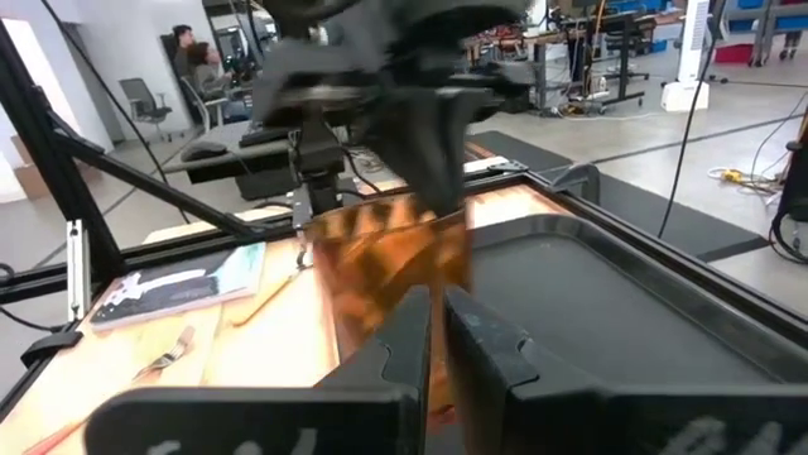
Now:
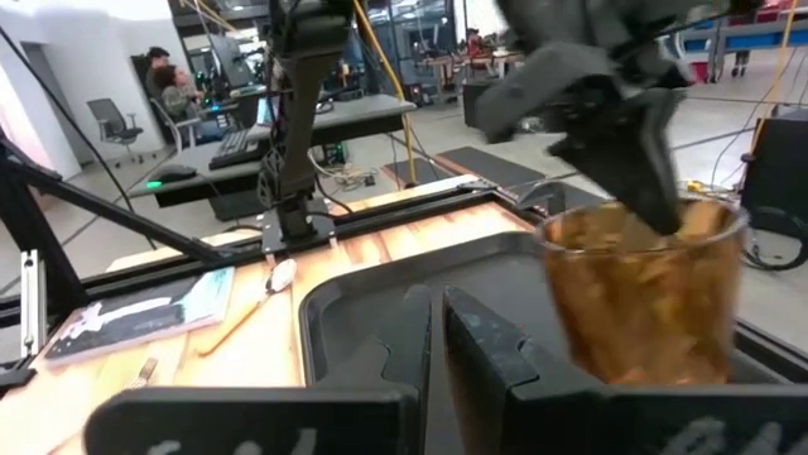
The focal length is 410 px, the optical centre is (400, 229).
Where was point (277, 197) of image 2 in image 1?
[305, 174]
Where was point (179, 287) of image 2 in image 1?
[213, 260]
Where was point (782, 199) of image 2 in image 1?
out of view
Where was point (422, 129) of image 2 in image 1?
hidden
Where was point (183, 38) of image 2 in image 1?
[211, 18]
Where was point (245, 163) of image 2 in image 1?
[275, 141]
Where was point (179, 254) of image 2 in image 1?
[213, 228]
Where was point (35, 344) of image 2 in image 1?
[81, 309]
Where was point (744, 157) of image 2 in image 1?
[789, 145]
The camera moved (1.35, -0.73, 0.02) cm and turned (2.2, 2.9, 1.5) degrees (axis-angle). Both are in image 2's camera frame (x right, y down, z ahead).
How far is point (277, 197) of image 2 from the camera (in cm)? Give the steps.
Same point in image 1: (305, 174)
Lens distortion: small
Corrected for the turn = (305, 174) rotated by (-2.2, -2.9, -1.5) degrees = (282, 192)
Parallax in x = 282 - 277 = 5 px, too small to triangulate
Depth by eye ~ 66.9 cm
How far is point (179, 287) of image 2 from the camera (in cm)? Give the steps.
Same point in image 1: (213, 260)
Lens distortion: small
Corrected for the turn = (213, 260) rotated by (-2.2, -2.9, -1.5) degrees = (188, 282)
Parallax in x = 188 - 179 = 9 px, too small to triangulate
Depth by eye ~ 62.9 cm
